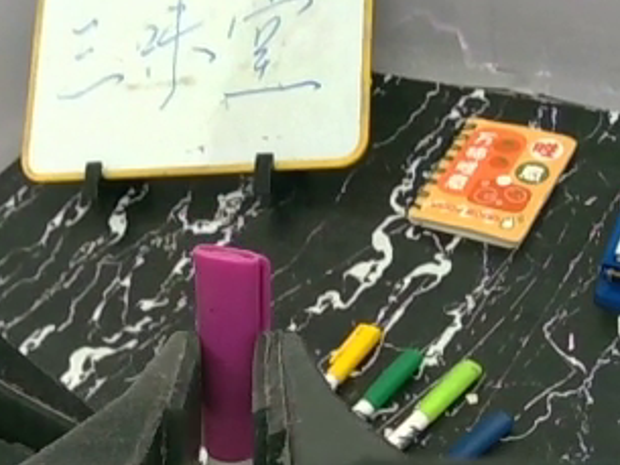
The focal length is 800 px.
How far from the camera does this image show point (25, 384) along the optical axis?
0.546 ft

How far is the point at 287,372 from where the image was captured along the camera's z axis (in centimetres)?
11.7

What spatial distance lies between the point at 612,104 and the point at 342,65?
0.196m

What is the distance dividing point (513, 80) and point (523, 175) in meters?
0.128

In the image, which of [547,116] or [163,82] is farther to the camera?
[163,82]

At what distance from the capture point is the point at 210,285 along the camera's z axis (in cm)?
14.0

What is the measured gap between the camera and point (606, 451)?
0.397 m

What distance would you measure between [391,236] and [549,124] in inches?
5.83

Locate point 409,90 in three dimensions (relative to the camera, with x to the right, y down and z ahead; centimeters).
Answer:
(8.0, -11.5, 65.8)

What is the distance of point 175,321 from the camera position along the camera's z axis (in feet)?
1.766

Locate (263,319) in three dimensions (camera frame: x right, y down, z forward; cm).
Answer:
(-0.8, 1.5, 14.1)

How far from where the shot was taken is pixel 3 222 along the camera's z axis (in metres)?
0.677

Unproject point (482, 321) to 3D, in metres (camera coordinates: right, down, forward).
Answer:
(0.101, 0.053, 0.474)

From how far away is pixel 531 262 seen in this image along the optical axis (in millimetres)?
496

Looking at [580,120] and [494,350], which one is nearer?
[494,350]

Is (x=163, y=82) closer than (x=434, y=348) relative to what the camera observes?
No

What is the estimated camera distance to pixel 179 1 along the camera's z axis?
64.6cm

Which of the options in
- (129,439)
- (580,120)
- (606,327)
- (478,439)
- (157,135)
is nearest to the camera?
(129,439)

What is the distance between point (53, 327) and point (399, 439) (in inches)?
10.83

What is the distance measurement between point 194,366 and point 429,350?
1.153ft

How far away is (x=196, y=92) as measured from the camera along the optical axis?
623 mm

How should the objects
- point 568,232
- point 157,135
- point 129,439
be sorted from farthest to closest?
point 157,135, point 568,232, point 129,439

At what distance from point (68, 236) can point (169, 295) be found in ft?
0.434
